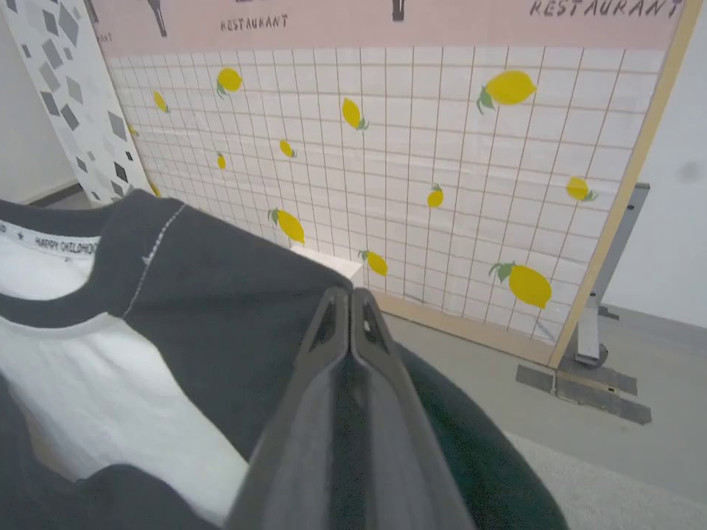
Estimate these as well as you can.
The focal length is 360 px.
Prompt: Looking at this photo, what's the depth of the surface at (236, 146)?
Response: 89.9 centimetres

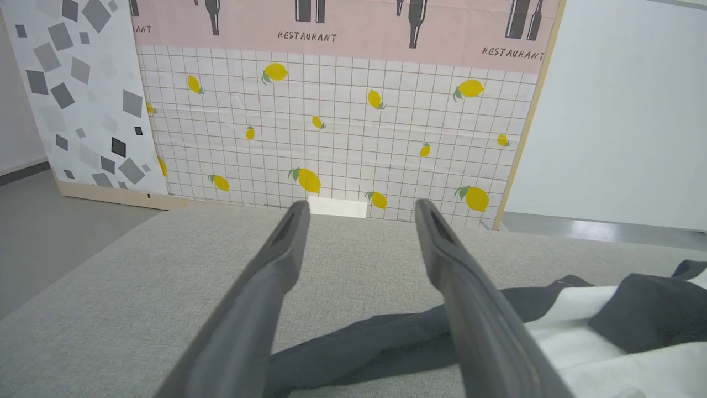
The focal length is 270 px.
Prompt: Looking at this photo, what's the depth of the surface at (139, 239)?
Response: 39.4 centimetres

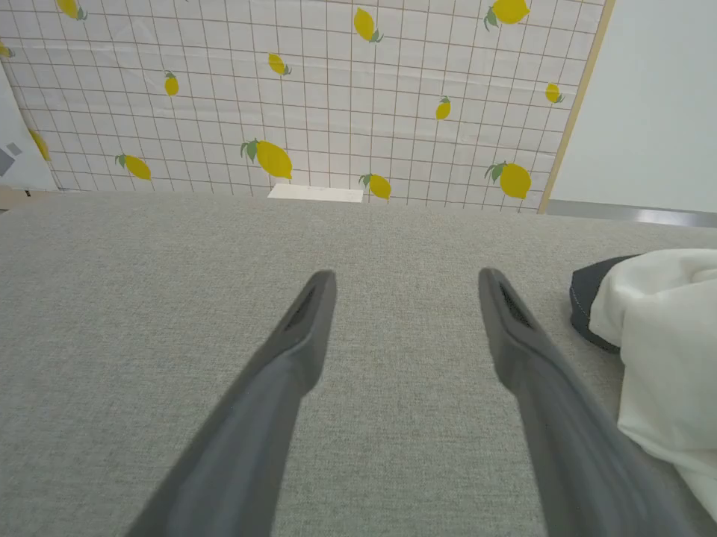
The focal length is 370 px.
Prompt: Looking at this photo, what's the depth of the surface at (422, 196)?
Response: 90.7 centimetres

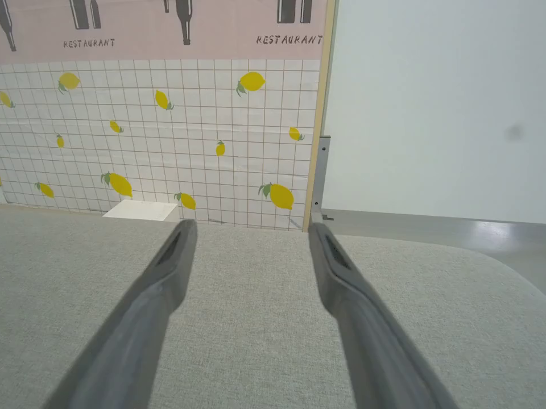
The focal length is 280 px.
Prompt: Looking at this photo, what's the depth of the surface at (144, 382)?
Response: 6.3 centimetres

